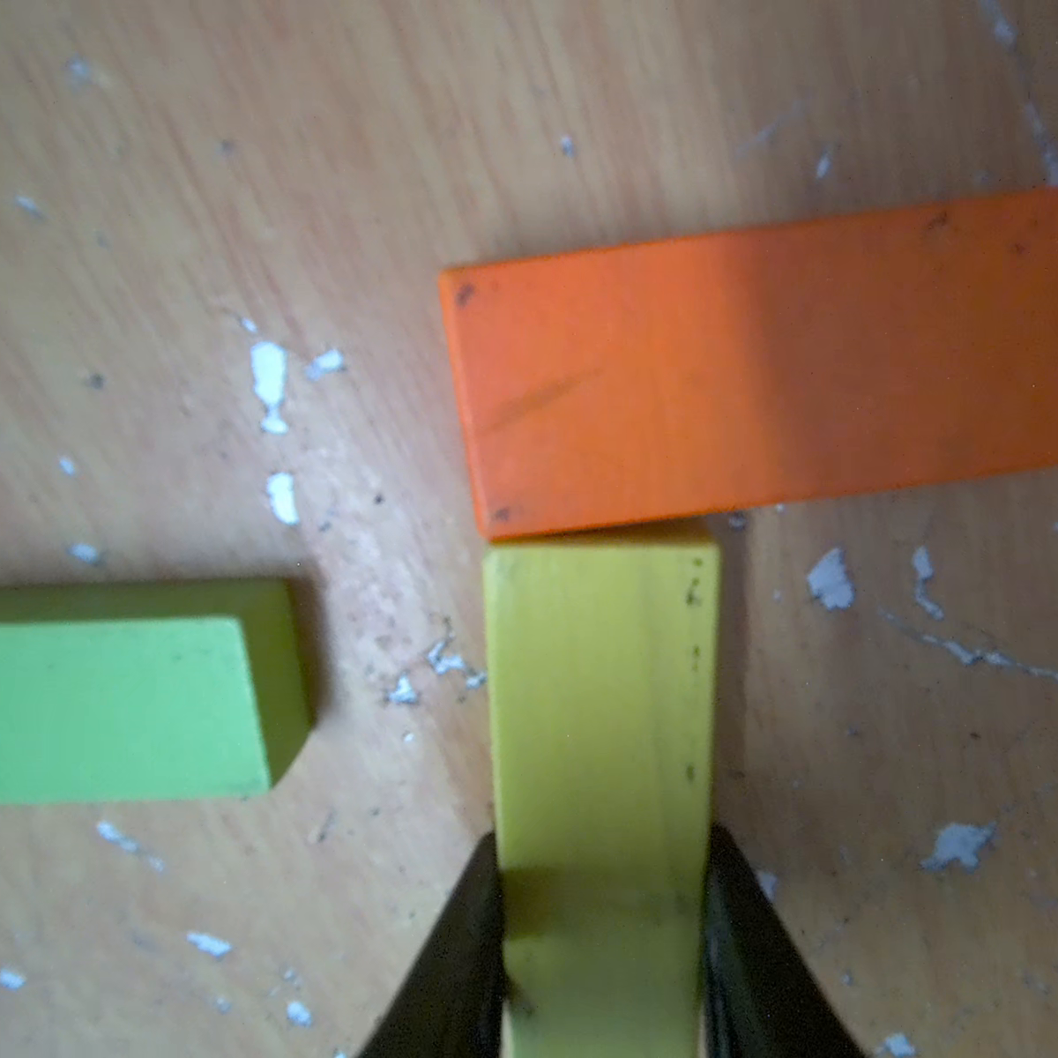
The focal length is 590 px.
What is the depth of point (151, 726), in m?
0.08
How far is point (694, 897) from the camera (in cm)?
8.2
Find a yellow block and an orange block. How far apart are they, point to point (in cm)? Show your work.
Yellow block: pixel (599, 604), depth ≈ 7.3 cm
Orange block: pixel (1011, 332), depth ≈ 6.6 cm
Offset across the image ≈ 5.4 cm
Depth offset = 7.3 - 6.6 = 0.7 cm
Distance = sqrt(offset across the image^2 + depth offset^2) = sqrt(5.4^2 + 0.7^2) = 5.4 cm
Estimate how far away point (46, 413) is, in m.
0.08
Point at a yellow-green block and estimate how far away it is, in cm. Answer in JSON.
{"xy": [88, 692], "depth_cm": 7.6}
